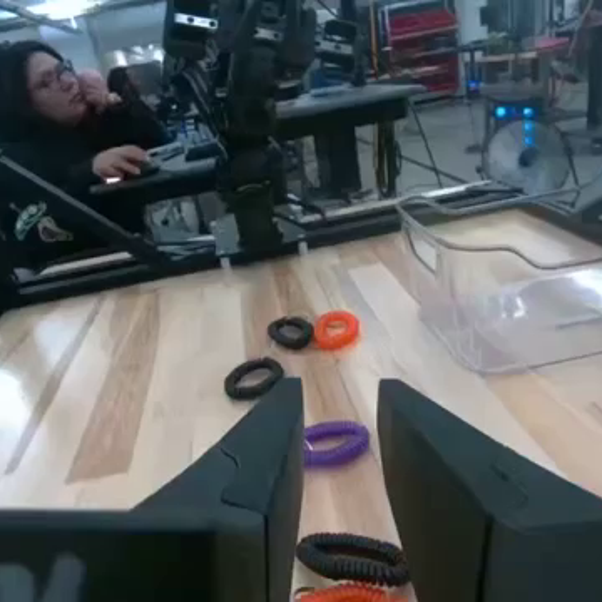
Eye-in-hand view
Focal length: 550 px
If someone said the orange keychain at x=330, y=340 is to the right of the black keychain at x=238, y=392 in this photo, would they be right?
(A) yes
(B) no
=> A
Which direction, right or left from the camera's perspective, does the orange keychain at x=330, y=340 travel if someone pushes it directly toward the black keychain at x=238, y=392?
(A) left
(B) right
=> A
